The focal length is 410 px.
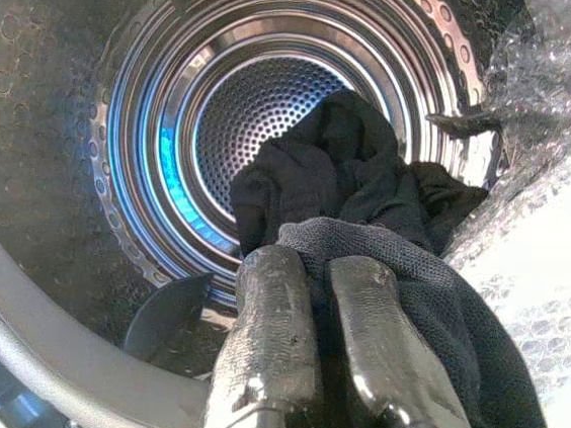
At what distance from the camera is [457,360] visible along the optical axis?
83mm

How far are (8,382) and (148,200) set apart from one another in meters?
0.51

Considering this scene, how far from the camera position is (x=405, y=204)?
351 mm

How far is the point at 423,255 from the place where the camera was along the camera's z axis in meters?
0.10

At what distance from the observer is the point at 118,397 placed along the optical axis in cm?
24.8

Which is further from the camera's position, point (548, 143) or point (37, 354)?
point (37, 354)

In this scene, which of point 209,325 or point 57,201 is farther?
point 209,325

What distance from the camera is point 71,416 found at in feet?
0.76

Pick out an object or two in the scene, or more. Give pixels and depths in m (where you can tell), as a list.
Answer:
- washing machine drum (253, 114): 0.741 m
- black mesh garment (443, 316)

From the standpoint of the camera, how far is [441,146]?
0.64m

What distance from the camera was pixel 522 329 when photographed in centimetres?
15.4

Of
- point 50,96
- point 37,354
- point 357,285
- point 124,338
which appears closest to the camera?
point 357,285

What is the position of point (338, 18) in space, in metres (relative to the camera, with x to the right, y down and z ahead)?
(0.087, -0.321, 0.679)

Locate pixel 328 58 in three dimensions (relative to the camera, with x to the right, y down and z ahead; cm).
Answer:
(7.4, -26.9, 71.4)

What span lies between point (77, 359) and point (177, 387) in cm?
7.3

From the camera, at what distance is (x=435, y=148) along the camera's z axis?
0.65 metres

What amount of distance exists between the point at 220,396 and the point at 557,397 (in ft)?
0.48

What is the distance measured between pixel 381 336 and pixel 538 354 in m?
0.12
